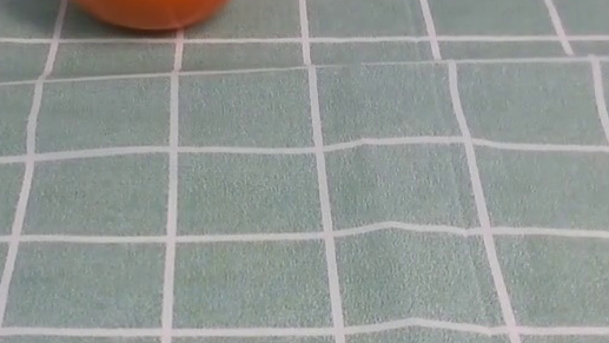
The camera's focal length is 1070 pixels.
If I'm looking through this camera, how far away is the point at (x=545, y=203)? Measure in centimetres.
approx. 34.4 centimetres

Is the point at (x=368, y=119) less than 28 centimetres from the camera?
no

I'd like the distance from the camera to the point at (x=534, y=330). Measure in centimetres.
approx. 30.1 centimetres

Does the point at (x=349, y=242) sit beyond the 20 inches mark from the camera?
no

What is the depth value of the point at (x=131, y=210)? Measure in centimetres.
approx. 33.5 centimetres

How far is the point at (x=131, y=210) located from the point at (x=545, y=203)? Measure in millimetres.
approx. 129 millimetres

